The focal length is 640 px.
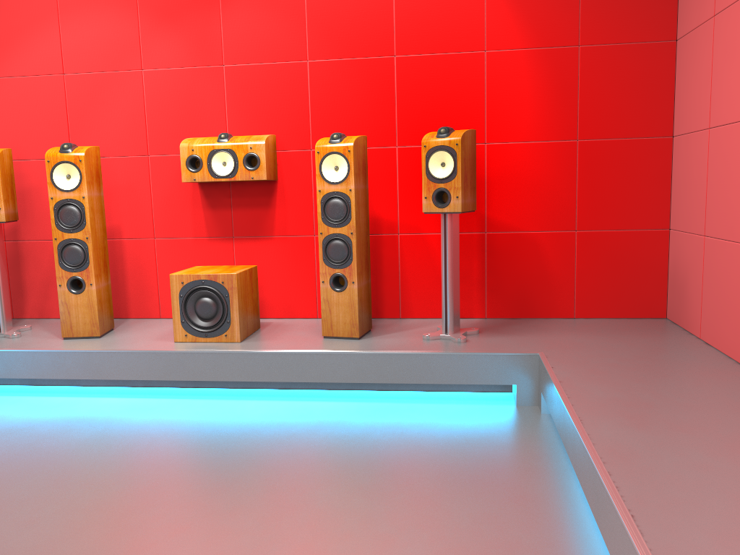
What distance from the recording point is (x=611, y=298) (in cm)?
362

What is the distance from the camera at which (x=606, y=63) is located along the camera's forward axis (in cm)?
345

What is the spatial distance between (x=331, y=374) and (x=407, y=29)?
1951mm

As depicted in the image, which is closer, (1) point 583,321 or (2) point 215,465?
(2) point 215,465

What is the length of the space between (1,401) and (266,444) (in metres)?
1.59

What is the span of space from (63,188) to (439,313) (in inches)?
85.2

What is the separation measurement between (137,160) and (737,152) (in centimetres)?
318

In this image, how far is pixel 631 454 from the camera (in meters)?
1.82

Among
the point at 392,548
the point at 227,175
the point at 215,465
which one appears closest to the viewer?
the point at 392,548

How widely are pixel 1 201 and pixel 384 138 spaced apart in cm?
212

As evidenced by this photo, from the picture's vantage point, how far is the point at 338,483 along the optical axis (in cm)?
224

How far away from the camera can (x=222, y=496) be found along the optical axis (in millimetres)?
2169

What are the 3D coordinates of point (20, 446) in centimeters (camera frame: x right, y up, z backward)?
(-144, -70, -265)

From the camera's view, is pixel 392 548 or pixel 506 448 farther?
pixel 506 448

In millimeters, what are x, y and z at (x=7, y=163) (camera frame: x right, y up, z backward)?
(-2018, 634, -3568)

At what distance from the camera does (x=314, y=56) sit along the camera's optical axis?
3.65 meters

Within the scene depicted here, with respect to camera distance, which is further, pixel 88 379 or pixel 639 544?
pixel 88 379

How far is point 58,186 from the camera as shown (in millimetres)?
3369

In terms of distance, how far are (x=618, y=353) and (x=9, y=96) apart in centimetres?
377

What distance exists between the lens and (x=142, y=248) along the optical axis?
3946mm

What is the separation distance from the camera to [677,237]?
3412 millimetres

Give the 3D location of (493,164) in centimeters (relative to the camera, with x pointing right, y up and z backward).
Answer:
(70, 64, -361)

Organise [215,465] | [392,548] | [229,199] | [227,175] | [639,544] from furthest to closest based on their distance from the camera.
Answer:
1. [229,199]
2. [227,175]
3. [215,465]
4. [392,548]
5. [639,544]
